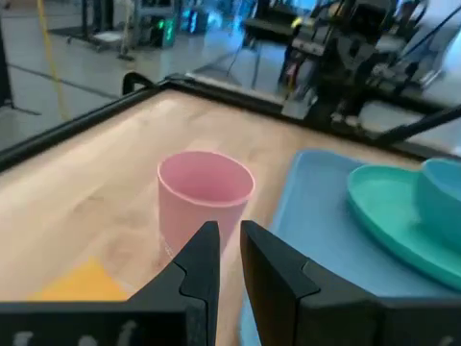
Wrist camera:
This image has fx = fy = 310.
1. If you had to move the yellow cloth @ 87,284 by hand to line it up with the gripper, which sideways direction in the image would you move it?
right
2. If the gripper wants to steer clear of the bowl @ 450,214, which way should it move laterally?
left
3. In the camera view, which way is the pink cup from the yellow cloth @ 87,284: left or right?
right
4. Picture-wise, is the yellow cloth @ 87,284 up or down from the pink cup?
down
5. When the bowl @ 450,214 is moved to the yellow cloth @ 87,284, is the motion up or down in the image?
down
